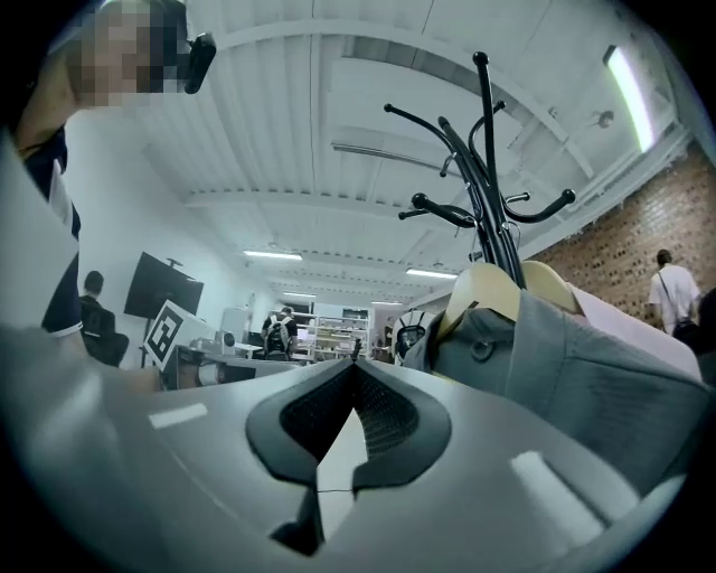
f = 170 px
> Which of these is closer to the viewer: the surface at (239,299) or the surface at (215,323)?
the surface at (215,323)
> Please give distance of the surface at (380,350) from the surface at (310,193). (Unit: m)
2.34 m
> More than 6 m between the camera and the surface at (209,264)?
no
